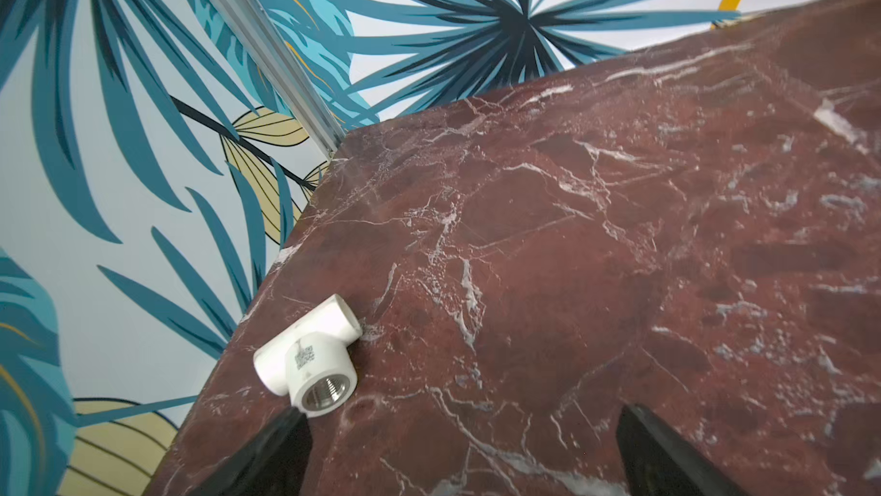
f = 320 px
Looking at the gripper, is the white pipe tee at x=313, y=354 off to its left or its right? left
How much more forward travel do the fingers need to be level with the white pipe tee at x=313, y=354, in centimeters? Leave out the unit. 8.3
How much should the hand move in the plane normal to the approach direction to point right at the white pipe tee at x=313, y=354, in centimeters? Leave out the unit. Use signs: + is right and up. (-9.1, -6.3)
